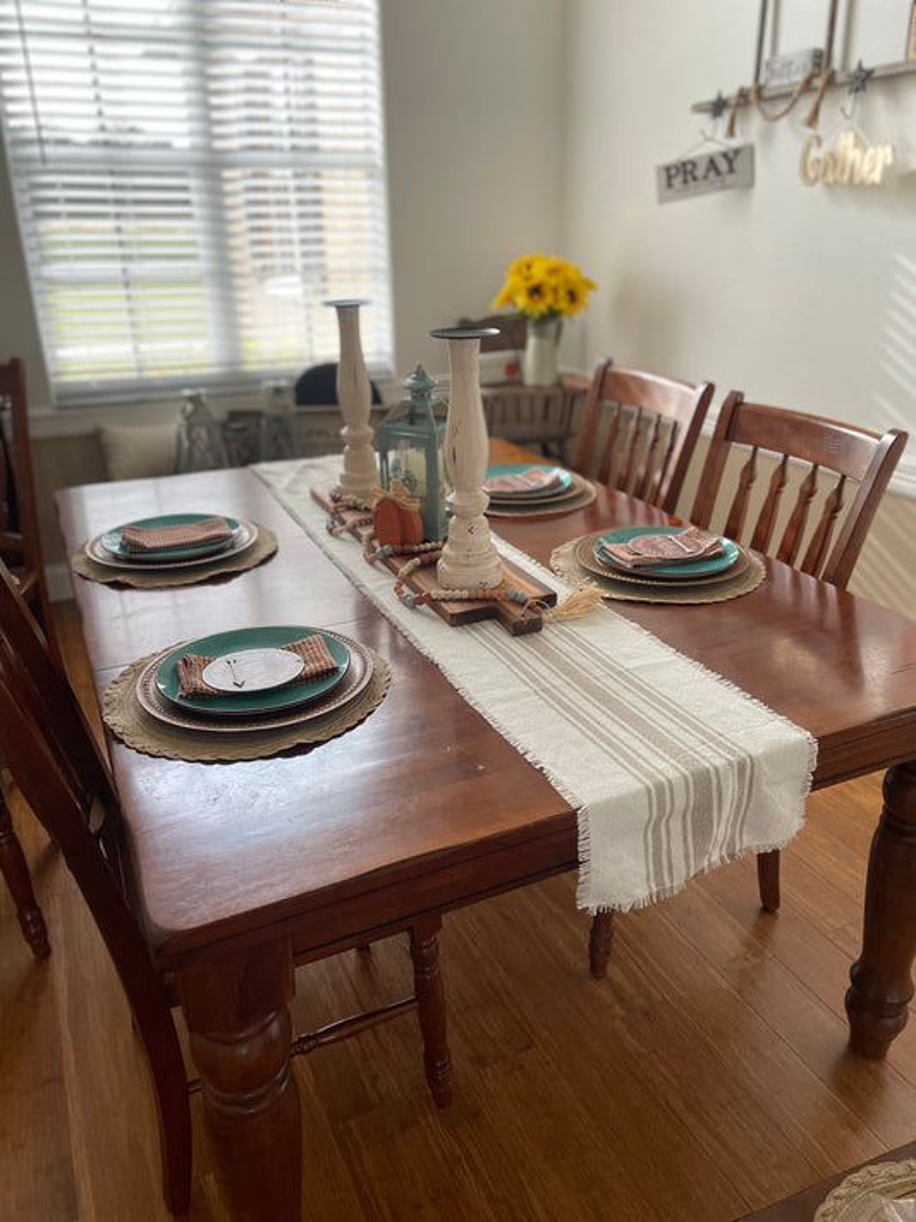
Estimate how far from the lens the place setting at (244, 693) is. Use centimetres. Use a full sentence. From where the picture was taken, the place setting at (244, 693) is about 183.1 cm away.
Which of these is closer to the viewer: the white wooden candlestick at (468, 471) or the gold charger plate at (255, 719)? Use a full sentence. Measured from the camera, the closer of the white wooden candlestick at (468, 471) and the gold charger plate at (255, 719) is the gold charger plate.
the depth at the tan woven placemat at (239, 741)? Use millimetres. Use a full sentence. The range from the camera to the tan woven placemat at (239, 741) is 1776 mm.
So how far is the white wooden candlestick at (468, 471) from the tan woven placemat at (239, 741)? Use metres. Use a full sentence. The distance of the white wooden candlestick at (468, 471) from the tan woven placemat at (239, 741) is about 0.605 m.
